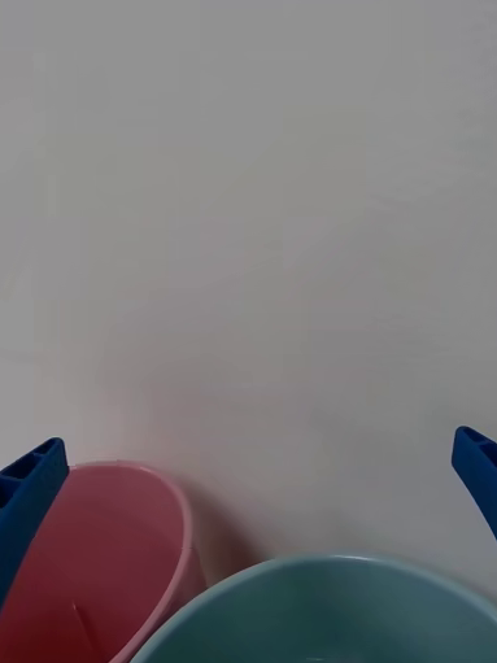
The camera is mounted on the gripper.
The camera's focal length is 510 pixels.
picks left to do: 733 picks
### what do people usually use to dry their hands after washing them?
a towel

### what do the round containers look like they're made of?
they look like they're made of smooth plastic.

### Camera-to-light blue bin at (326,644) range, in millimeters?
236

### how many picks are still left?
there are 733 picks left.

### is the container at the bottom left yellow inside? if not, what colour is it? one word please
pink

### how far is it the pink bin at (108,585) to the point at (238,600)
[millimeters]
148

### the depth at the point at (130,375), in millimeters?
304

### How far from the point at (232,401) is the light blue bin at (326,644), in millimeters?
117

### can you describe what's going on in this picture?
two round, open containers, one pinkish red and one teal, sit next to each other at the bottom of the view. dark blue gripper fingers poke in from the left and right edges. the rest is a plain, pale surface.

